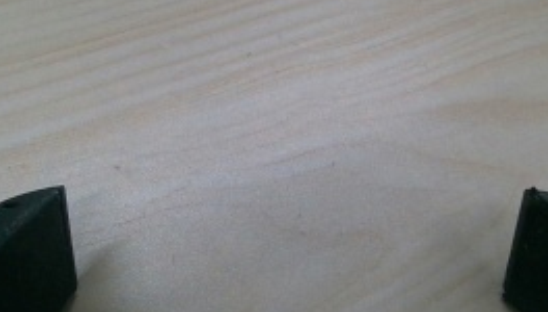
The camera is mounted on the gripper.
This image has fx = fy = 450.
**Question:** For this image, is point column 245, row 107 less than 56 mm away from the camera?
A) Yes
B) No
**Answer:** B) No

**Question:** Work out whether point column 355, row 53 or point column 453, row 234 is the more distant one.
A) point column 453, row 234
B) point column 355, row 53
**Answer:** B) point column 355, row 53

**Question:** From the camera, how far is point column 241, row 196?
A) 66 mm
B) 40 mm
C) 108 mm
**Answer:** C) 108 mm

